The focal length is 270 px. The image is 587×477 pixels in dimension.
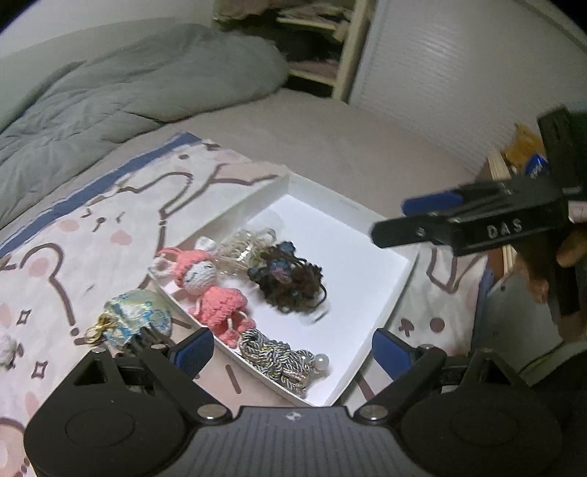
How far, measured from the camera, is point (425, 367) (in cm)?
8.0

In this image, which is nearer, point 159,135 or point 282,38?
point 159,135

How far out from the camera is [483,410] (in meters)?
0.050

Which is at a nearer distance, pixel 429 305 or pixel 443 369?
pixel 443 369

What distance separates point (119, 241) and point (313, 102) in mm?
938

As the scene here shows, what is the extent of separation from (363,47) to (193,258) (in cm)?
111.7

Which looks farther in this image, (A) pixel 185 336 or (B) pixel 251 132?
(B) pixel 251 132

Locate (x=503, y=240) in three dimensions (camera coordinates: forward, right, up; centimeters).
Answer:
(11.0, 10.9, 1.4)

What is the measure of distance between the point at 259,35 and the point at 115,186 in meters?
1.190

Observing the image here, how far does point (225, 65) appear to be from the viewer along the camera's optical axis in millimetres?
834

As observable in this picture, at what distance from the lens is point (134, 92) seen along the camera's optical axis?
59.5 cm

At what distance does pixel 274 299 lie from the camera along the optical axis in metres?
0.339

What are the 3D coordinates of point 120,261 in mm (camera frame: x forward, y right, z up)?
(365, -267, 10)

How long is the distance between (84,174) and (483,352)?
77.4 cm

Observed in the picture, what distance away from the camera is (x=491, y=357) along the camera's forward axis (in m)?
0.076

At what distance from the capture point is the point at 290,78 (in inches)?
41.59

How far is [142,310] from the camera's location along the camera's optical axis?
0.976ft

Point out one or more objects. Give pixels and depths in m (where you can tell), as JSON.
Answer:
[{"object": "blue-and-gold pouch", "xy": [138, 317], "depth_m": 0.289}, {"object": "braided cord knot", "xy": [279, 352]}]
